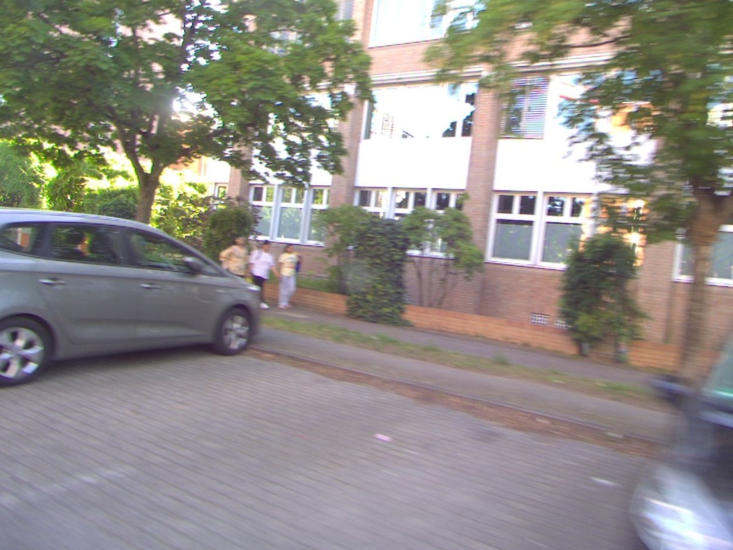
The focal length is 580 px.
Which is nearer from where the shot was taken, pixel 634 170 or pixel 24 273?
pixel 24 273

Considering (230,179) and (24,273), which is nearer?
(24,273)

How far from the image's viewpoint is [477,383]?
278 inches

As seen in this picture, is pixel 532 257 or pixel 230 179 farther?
pixel 230 179

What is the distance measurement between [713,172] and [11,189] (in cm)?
3672

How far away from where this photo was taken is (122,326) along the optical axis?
6507mm

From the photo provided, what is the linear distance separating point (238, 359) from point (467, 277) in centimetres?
1101

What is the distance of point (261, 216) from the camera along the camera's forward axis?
24424 mm

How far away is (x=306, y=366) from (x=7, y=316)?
3.25 meters

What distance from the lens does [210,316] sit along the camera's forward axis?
24.6ft

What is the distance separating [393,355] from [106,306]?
4146mm

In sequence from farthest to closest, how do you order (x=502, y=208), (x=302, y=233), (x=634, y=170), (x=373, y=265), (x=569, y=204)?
(x=302, y=233), (x=502, y=208), (x=569, y=204), (x=373, y=265), (x=634, y=170)

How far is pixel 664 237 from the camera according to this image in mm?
7371

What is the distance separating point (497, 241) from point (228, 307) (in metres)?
11.9

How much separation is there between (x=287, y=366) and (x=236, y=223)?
1035 cm

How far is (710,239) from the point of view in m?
6.92

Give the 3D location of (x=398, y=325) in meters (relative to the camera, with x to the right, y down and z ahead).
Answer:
(0.78, 1.12, 13.44)

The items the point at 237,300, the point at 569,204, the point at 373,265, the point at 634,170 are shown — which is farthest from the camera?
the point at 569,204

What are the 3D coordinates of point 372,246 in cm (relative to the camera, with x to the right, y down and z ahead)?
(17, -63, 1365)

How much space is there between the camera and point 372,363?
7835 millimetres

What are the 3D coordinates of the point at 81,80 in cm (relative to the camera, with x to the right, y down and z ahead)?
(-483, -318, 1054)

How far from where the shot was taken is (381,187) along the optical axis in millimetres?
20510

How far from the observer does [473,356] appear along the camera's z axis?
956 cm
